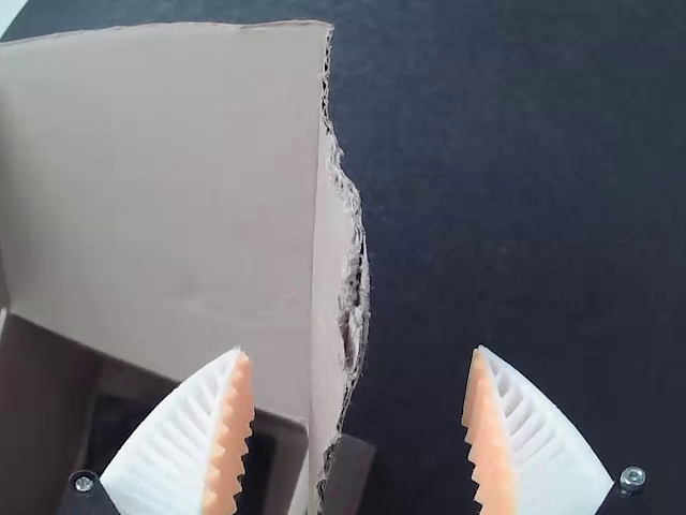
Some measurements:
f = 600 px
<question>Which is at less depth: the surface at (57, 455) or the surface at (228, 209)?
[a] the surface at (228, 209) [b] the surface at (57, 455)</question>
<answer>a</answer>
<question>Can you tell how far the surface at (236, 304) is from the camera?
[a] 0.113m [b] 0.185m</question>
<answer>b</answer>
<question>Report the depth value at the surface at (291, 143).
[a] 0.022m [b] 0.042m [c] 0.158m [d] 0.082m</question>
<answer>c</answer>
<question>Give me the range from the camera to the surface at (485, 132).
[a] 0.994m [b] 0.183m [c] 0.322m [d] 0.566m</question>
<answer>c</answer>
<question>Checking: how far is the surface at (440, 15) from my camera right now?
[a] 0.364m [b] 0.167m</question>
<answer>a</answer>
